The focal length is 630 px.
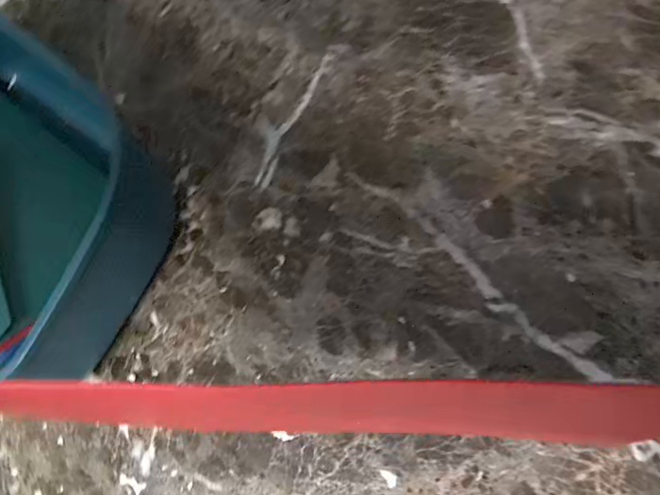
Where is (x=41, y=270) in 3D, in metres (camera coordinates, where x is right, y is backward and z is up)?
(-0.150, -0.315, -0.011)

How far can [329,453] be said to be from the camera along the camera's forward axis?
0.283 m

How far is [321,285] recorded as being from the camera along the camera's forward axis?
0.312 m

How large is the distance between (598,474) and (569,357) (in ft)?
0.140

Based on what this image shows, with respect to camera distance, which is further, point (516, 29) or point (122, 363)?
point (122, 363)

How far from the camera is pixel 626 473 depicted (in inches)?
9.43

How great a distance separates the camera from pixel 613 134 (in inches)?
11.14

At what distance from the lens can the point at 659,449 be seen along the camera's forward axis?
23.8cm

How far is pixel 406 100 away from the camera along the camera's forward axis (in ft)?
1.068

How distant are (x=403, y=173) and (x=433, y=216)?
0.084ft

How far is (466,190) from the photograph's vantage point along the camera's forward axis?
299mm

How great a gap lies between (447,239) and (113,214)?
153 millimetres

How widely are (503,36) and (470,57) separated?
0.015m

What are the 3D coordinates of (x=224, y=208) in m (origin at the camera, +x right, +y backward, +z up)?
(-0.059, -0.350, 0.017)

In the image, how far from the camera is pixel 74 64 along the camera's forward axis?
17.19 inches

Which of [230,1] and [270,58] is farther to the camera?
[230,1]

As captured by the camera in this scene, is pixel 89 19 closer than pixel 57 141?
No

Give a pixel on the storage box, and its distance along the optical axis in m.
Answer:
(127, 229), 0.312 m
